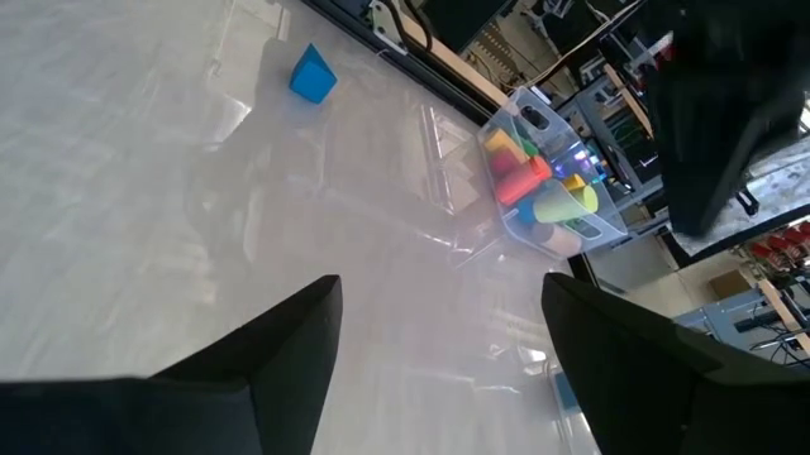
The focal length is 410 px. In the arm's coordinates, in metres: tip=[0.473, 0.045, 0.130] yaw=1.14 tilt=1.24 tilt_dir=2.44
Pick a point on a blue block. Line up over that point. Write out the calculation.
Blue block: at (313, 81)
Where the gripper would land: (246, 432)
Offset right in the image: about -0.029 m (measured in the arm's xy plane; from this camera angle, the point appears right of the landing spot)
Offset up in the image: about 0.256 m
Image right, in the arm's axes = (cos(yaw), sin(yaw)) = (cos(1.14), sin(1.14)) = (0.418, 0.909)
Image up, in the arm's axes = (-sin(yaw), cos(yaw)) = (-0.909, 0.418)
Move = offset right * image right + offset up * image up = -0.029 * (0.418, 0.909) + 0.256 * (-0.909, 0.418) = (-0.245, 0.081) m
Goal = tip + move = (0.473, 0.045) + (-0.245, 0.081) = (0.228, 0.126) m
Distance to move = sqrt((-0.245)^2 + 0.081^2) = 0.258 m
Already lined up (within 0.02 m)? 0.258 >= 0.02, so no
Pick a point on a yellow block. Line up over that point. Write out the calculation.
Yellow block: at (499, 139)
Where the gripper would land: (246, 432)
Offset right in the image: about 0.207 m
Offset up in the image: about 0.379 m
Image right, in the arm's axes = (cos(yaw), sin(yaw)) = (cos(1.14), sin(1.14)) = (0.418, 0.909)
Image up, in the arm's axes = (-sin(yaw), cos(yaw)) = (-0.909, 0.418)
Move = offset right * image right + offset up * image up = 0.207 * (0.418, 0.909) + 0.379 * (-0.909, 0.418) = (-0.258, 0.347) m
Goal = tip + move = (0.473, 0.045) + (-0.258, 0.347) = (0.215, 0.392) m
Distance to move = sqrt((-0.258)^2 + 0.347^2) = 0.432 m
Already lined up (within 0.02 m)? 0.432 >= 0.02, so no
